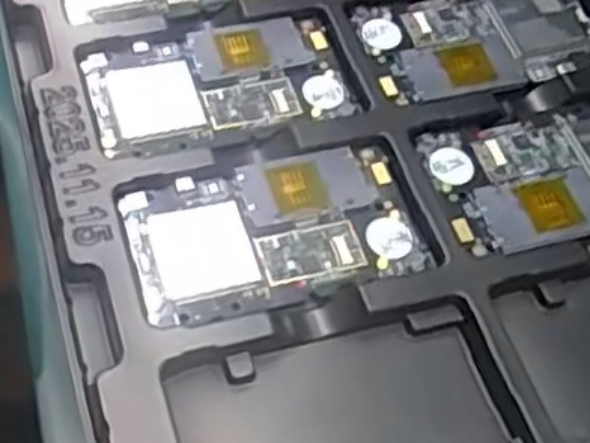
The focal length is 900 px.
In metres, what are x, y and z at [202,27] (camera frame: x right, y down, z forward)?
(-0.048, -0.101, 0.461)

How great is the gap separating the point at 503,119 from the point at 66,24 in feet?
0.73

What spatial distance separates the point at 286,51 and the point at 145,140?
0.304ft

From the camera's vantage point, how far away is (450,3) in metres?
0.49

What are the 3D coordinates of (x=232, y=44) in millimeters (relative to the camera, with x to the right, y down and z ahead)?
(-32, -91, 453)

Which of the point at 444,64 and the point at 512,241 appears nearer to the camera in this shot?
the point at 512,241

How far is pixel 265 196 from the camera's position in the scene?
41.2 cm

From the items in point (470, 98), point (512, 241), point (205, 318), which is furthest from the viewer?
point (470, 98)

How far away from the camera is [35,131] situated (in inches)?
16.00

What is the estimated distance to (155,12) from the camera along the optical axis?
17.95 inches

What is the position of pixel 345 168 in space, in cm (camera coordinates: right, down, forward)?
(2.3, -2.5, 42.5)

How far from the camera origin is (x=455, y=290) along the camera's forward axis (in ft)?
1.31

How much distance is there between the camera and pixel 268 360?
1.245 ft

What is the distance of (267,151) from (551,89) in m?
0.15

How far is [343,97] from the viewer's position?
0.45m

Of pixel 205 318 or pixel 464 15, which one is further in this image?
pixel 464 15

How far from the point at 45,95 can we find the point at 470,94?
211mm

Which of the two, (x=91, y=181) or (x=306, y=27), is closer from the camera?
(x=91, y=181)

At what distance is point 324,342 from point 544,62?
200mm

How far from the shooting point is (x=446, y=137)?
1.461ft

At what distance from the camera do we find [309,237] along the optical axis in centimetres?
40.6

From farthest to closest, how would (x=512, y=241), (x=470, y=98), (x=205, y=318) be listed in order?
(x=470, y=98) > (x=512, y=241) > (x=205, y=318)

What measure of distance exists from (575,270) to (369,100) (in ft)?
0.39
